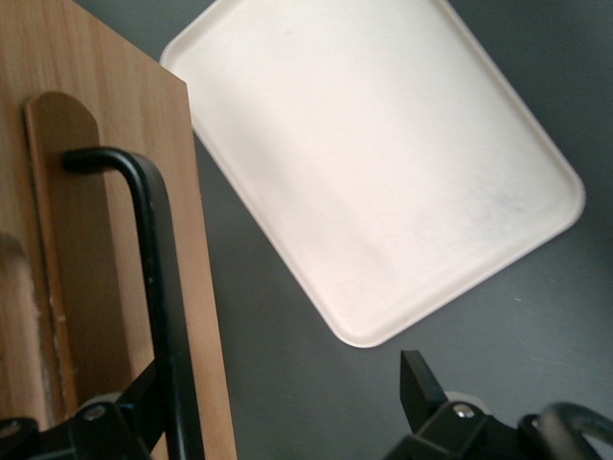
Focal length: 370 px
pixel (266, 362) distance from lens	41 cm
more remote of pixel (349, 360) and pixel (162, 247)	pixel (349, 360)
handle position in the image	(157, 287)
